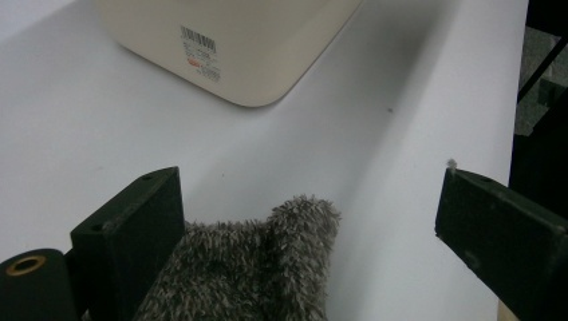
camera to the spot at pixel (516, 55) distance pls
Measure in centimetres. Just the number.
28
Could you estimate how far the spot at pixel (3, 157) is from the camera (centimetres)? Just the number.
19
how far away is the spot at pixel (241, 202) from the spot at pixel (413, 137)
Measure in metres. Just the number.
0.14
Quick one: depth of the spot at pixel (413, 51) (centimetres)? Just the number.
28
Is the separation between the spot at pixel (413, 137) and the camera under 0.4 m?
Yes.
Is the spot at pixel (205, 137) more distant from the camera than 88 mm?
Yes.
